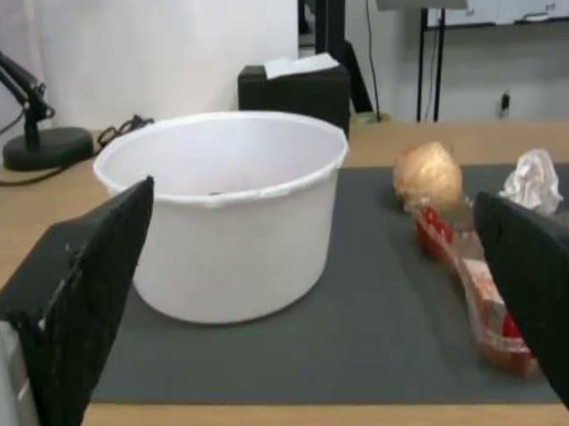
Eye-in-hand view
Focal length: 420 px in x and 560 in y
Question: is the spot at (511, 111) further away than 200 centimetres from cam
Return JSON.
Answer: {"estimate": true}

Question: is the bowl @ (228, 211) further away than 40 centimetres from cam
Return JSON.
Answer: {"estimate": false}

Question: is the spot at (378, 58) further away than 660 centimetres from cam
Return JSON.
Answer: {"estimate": false}

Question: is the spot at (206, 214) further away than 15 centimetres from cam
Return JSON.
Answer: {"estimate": true}

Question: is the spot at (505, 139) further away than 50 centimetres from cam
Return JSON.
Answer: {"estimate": true}

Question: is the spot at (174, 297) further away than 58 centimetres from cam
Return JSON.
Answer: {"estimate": false}

